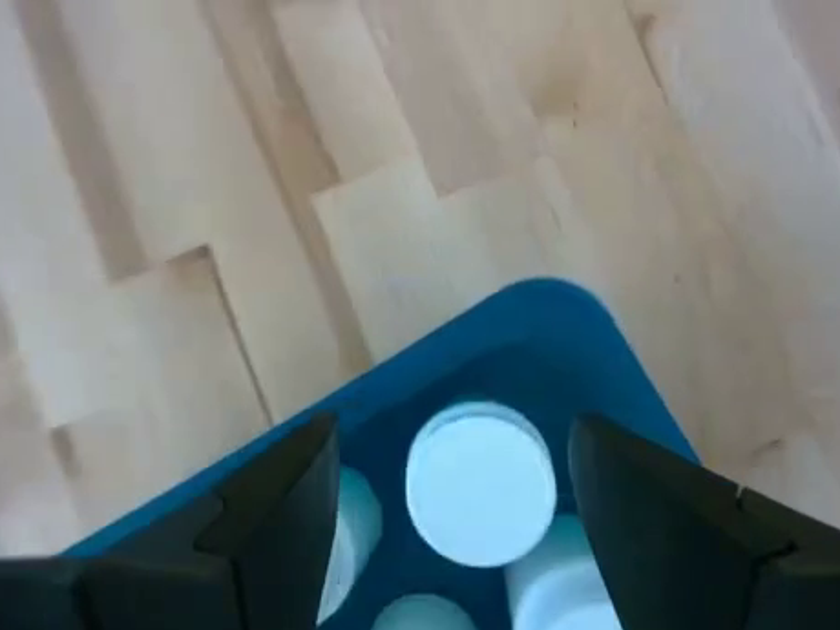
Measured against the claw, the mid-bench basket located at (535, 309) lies right.
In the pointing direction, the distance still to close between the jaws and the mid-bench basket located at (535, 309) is 0.106 m.
